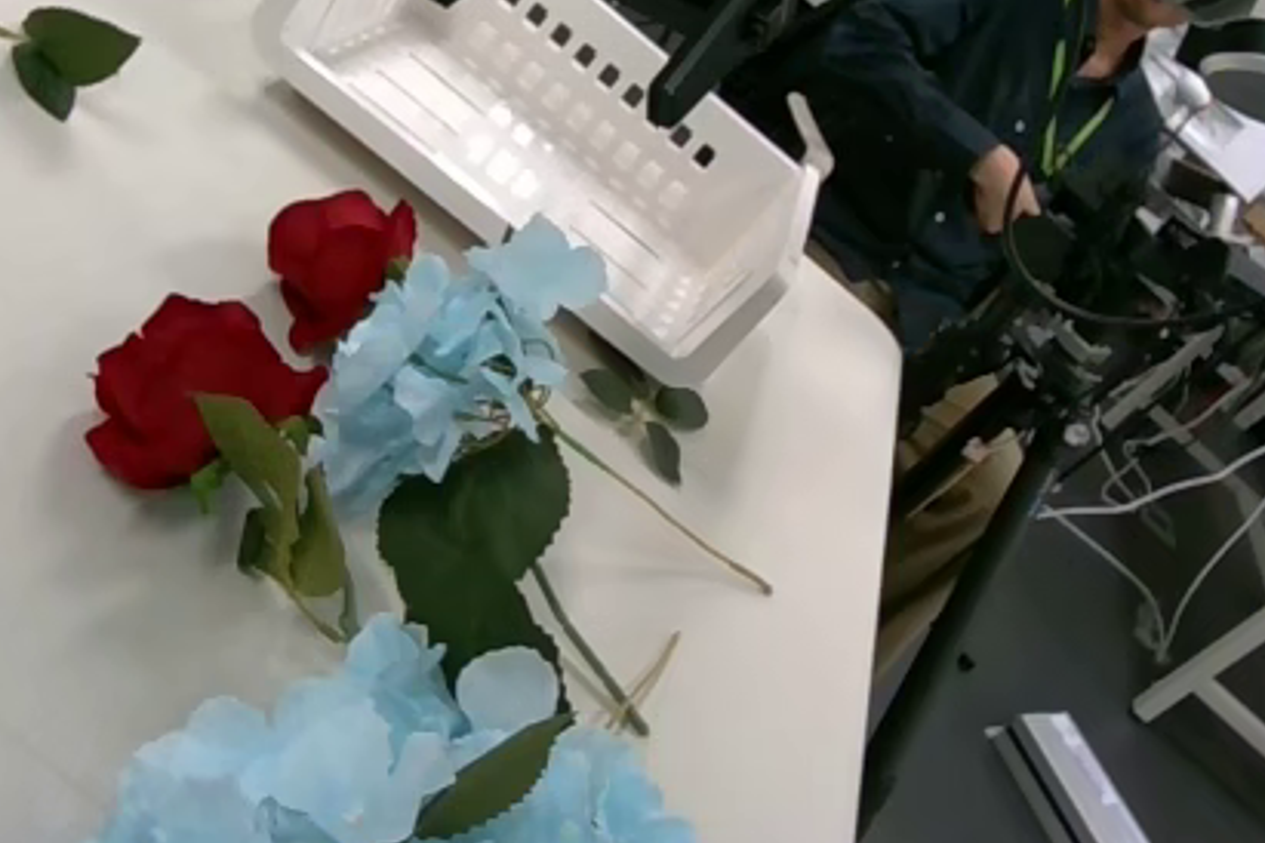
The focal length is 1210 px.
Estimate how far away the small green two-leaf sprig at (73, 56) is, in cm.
61.1
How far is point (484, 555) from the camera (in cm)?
42.1
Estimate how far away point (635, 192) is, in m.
0.995
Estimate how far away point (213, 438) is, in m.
0.463
